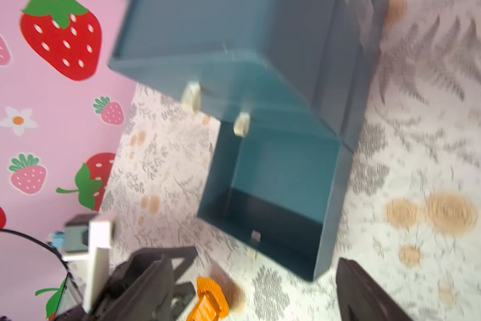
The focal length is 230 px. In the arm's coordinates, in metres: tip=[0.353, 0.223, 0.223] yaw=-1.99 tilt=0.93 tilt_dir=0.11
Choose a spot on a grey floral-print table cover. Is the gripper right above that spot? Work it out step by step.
Grey floral-print table cover: pixel (463, 222)
Spot straight below the gripper: (357, 242)
Gap right in the image ≈ 0.099 m
Gap up in the image ≈ 0.022 m
Image right, in the arm's axes = (cos(yaw), sin(yaw)) = (cos(-1.99), sin(-1.99)) = (-0.407, -0.913)
Image up, in the arm's axes = (-sin(yaw), cos(yaw)) = (0.913, -0.407)
Move = gap right * image right + gap up * image up = 0.099 * (-0.407, -0.913) + 0.022 * (0.913, -0.407) = (-0.020, -0.099) m
Target = tip + move = (0.353, 0.223) + (-0.020, -0.099) = (0.333, 0.124) m
Distance to move = sqrt((-0.020)^2 + (-0.099)^2) = 0.101 m
Lined up (within 0.02 m)? 0.101 >= 0.02, so no
